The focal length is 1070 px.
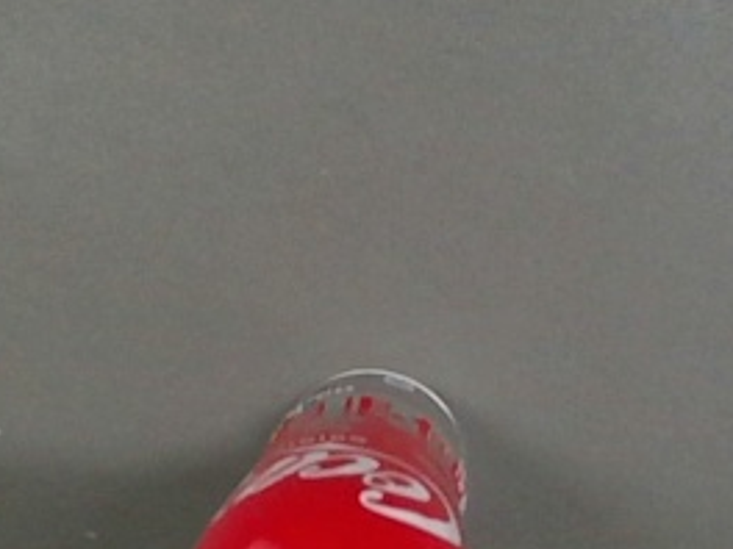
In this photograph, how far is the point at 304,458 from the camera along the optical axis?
20.3 cm

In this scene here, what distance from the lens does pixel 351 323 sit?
292 mm

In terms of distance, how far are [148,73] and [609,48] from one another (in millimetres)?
120

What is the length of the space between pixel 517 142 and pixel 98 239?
11.5cm

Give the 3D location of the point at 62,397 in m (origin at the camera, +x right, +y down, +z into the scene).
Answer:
(-0.084, 0.035, 0.298)

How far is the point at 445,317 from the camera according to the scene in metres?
0.290

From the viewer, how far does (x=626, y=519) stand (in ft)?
0.960

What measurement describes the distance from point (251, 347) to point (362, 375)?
0.103 feet

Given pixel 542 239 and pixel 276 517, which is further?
pixel 542 239

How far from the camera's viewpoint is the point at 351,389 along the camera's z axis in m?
0.273

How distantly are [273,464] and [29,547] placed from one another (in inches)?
5.11

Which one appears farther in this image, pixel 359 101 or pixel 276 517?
pixel 359 101

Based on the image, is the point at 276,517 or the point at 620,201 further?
the point at 620,201

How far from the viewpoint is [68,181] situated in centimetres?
29.3

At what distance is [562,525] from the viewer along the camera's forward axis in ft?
0.964

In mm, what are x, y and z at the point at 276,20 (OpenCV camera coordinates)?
(-23, -65, 286)

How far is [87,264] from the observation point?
0.294 m

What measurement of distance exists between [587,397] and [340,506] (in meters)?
0.128

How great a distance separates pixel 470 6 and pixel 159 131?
0.087 metres

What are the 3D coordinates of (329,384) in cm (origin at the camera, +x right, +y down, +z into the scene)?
(-1.0, 3.0, 29.1)

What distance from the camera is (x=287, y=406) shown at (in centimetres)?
29.5
